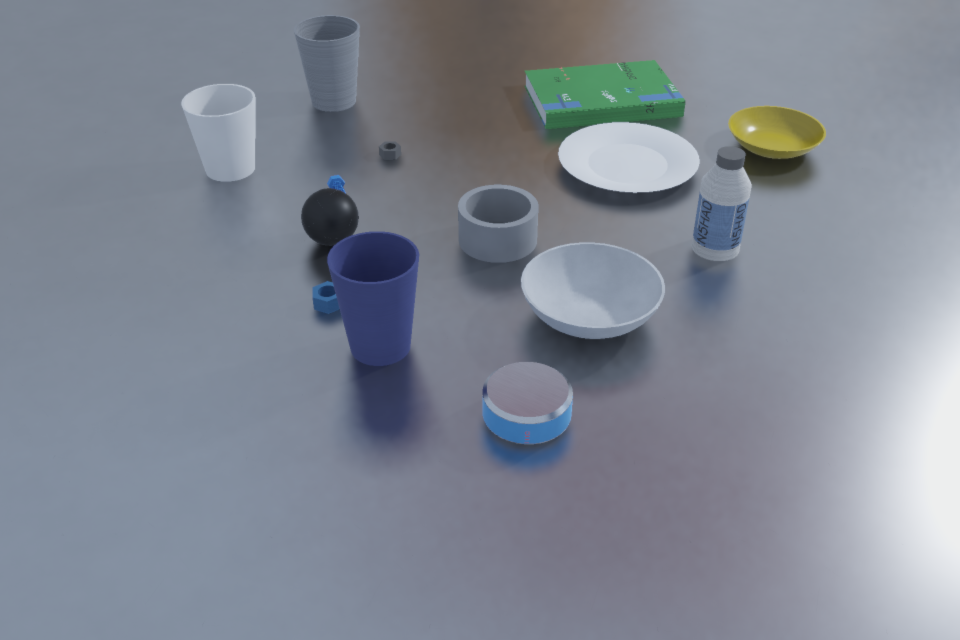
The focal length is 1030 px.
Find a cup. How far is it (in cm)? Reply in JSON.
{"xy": [376, 303], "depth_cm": 97.9}
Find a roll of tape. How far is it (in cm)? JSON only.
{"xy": [494, 235], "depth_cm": 116.0}
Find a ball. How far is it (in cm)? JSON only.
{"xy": [329, 216], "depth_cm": 116.4}
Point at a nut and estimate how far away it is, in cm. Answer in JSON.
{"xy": [325, 298], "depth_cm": 110.2}
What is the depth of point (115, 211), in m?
1.27
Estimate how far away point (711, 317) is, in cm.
110.3
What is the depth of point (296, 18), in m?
1.74
